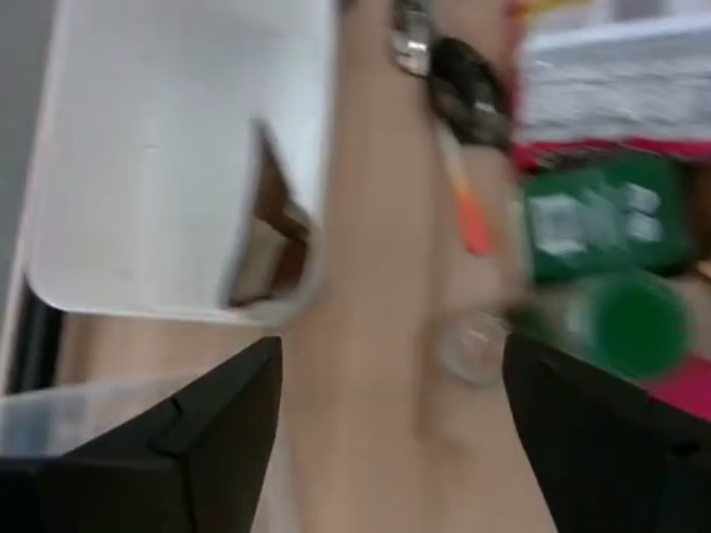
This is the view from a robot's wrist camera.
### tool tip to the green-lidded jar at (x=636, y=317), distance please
roughly 4.8 in

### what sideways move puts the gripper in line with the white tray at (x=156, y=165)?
left by 5.5 in

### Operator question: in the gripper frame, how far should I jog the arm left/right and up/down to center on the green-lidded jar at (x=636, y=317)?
right by 3.8 in, then down by 0.9 in

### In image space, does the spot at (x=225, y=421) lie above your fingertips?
no

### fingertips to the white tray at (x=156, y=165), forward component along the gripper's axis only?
roughly 8.7 in

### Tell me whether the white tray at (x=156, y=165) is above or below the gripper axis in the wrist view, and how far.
up by 0.6 in

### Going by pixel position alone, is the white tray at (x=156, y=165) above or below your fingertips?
above

